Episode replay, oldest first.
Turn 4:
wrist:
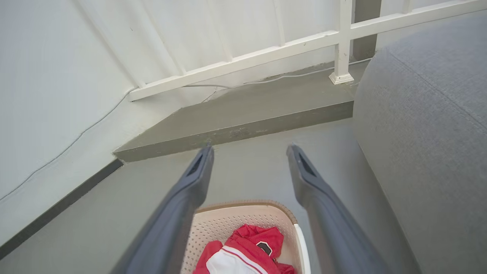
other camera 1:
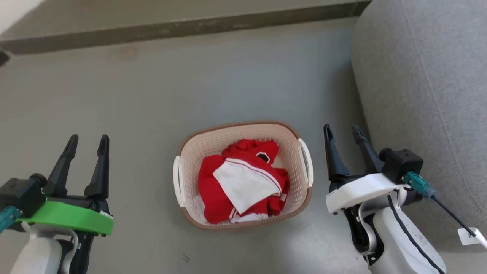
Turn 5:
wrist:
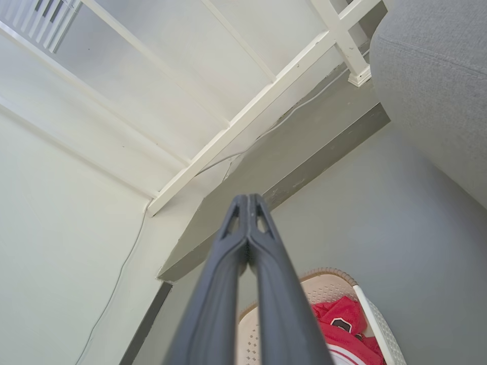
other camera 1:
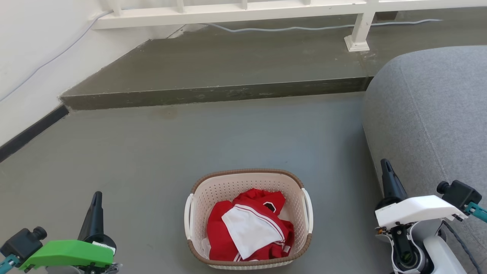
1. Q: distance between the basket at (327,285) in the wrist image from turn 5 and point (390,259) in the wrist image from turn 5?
143 millimeters
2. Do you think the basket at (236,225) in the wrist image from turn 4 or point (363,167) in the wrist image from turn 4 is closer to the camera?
the basket at (236,225) in the wrist image from turn 4
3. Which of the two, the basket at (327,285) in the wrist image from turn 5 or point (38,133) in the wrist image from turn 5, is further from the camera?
point (38,133) in the wrist image from turn 5
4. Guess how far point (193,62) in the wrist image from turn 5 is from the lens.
858 millimeters
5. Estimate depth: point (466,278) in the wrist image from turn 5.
374 millimeters
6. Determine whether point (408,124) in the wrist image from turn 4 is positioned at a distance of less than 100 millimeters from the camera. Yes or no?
no
